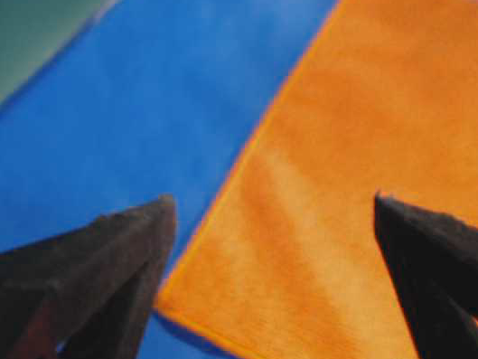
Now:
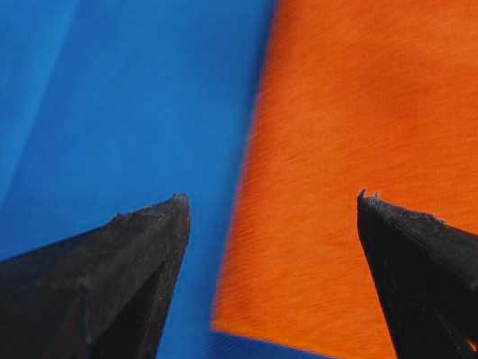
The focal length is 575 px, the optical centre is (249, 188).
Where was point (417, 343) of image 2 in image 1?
on the gripper
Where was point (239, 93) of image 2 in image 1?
hidden
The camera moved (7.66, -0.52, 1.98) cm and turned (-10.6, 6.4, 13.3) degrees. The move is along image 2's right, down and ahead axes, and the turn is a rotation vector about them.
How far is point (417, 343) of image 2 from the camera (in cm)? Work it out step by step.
In image 1: it moves with the camera, so can't triangulate
Depth: about 12.1 cm
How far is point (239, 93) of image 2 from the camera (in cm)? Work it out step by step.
In image 1: hidden, so can't triangulate
Depth: about 27.5 cm
